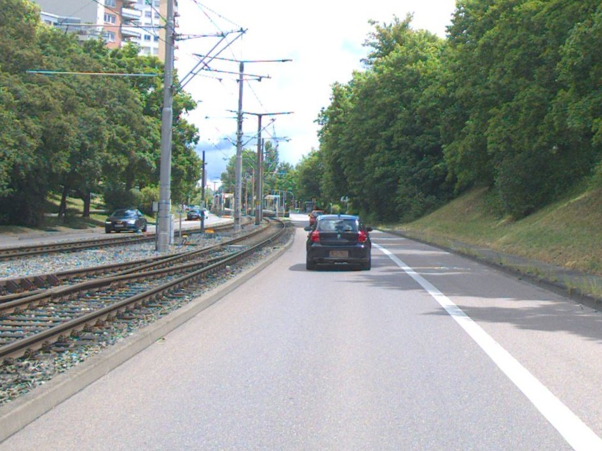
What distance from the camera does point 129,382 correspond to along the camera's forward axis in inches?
366

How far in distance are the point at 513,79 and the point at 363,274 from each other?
2309 cm

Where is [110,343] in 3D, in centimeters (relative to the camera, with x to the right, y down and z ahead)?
(-206, 122, 1141)

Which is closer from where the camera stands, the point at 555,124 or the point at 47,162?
the point at 555,124

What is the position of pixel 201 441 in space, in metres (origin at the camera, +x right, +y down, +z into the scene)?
(-0.66, 1.38, 6.98)

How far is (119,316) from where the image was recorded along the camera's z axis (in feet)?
49.6

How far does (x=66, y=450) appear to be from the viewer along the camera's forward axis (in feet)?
22.0

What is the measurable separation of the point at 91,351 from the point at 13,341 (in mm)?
2200

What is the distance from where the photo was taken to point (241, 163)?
221 feet

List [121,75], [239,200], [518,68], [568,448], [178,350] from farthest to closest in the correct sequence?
1. [121,75]
2. [239,200]
3. [518,68]
4. [178,350]
5. [568,448]

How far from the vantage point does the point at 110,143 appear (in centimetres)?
6850

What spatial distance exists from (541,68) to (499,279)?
72.7 ft

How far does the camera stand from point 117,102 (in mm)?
67610

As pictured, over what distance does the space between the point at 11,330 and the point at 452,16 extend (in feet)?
212

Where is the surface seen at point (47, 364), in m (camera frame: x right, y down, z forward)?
(-2.36, 1.24, 9.85)

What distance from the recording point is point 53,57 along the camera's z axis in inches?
2517

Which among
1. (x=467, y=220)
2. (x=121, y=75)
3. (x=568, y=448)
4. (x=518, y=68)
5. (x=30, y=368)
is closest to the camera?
(x=568, y=448)

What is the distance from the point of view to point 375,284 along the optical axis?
70.7 ft

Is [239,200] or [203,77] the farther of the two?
[239,200]

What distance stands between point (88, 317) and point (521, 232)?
25.4 meters

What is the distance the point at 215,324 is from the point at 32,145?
38.2 metres

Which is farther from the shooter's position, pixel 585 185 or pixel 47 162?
pixel 47 162

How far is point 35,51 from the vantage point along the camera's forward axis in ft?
189
